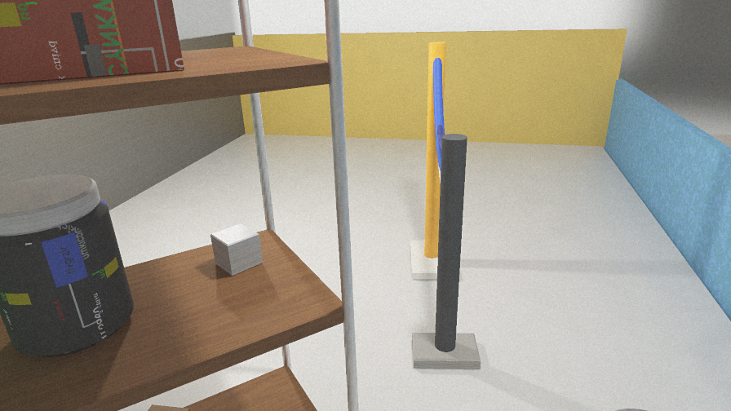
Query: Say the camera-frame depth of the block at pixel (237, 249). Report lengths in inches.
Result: 16.3
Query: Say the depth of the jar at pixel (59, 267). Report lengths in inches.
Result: 11.9
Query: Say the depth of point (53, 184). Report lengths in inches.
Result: 13.0
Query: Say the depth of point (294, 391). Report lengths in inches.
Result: 21.2
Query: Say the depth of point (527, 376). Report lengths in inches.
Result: 22.3
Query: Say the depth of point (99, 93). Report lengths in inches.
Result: 9.4
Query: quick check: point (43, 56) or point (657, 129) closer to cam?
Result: point (43, 56)
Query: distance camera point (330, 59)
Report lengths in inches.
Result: 11.6
